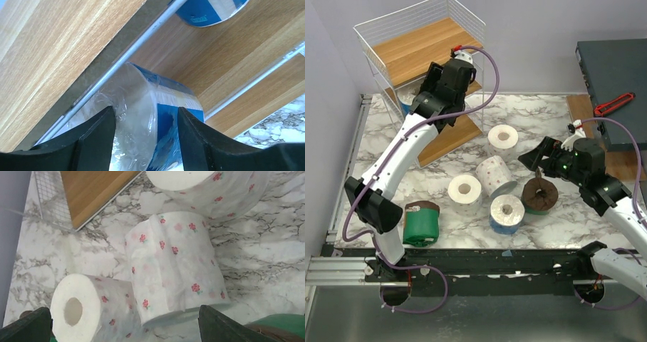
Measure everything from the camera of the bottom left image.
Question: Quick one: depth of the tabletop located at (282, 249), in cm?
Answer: The tabletop located at (282, 249) sits about 30.9 centimetres away.

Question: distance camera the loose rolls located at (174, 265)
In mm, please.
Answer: 283 millimetres.

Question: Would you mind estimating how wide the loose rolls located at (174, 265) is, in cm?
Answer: About 10.1 centimetres across.

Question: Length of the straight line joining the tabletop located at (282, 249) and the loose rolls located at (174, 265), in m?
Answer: Around 0.135 metres, point to point.

